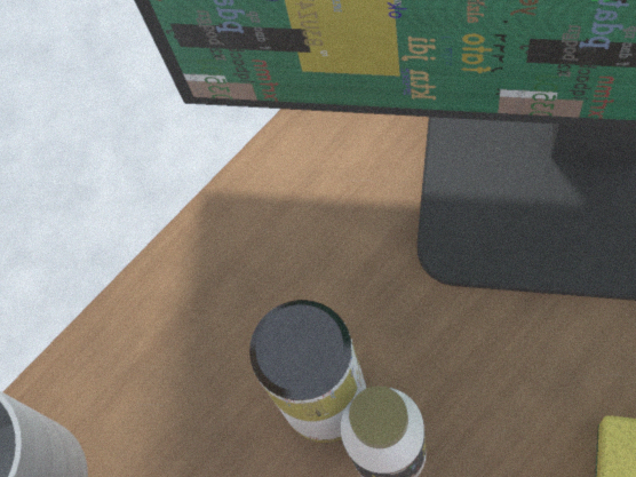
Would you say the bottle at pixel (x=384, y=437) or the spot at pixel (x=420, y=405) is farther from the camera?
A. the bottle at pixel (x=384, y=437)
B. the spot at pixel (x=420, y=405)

B. the spot at pixel (x=420, y=405)

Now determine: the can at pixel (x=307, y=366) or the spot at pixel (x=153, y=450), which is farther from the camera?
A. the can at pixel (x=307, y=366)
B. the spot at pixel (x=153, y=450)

B. the spot at pixel (x=153, y=450)

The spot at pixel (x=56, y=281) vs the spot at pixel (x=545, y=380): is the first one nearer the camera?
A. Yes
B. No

B. No

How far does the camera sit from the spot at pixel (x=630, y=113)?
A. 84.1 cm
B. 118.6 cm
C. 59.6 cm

C. 59.6 cm

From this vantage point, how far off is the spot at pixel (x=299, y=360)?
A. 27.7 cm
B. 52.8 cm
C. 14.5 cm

B. 52.8 cm

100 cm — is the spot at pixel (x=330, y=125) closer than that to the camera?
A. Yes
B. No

A. Yes

